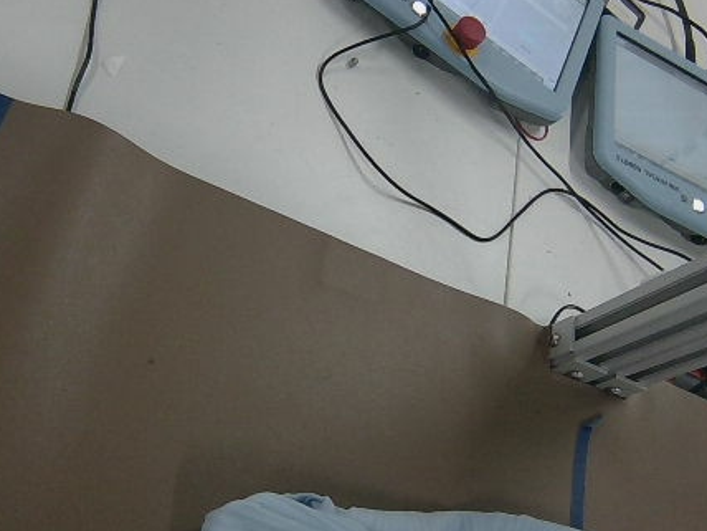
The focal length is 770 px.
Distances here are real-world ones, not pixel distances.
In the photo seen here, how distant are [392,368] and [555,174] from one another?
1.246ft

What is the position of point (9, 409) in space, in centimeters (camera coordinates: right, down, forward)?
(-15.9, 6.6, 34.5)

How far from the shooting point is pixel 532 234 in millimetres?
713

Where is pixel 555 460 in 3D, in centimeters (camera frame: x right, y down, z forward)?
(12.6, 12.2, 48.6)

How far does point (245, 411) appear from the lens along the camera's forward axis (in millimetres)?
401

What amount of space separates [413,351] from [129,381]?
174 mm

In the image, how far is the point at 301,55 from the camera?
0.667m

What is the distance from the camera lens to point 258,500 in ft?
1.150

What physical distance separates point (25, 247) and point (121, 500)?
13.5 centimetres

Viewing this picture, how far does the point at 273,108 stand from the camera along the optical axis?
2.064 ft

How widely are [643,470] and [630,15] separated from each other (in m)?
0.599

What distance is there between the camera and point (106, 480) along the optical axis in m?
0.354

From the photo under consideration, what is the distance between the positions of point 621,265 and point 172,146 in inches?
17.34

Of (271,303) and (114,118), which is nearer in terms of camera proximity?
(271,303)

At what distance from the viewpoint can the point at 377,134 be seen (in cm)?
67.2

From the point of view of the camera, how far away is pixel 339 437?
422 mm

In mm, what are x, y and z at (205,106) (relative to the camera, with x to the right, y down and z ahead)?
(-116, -124, 598)

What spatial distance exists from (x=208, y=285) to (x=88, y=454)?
0.366ft

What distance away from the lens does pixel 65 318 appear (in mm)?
374

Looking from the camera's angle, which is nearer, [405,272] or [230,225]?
[230,225]

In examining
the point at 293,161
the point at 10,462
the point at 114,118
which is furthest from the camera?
the point at 293,161

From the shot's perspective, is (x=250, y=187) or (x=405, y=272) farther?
(x=250, y=187)

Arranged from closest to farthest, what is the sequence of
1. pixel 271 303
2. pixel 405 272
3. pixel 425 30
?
pixel 271 303
pixel 405 272
pixel 425 30
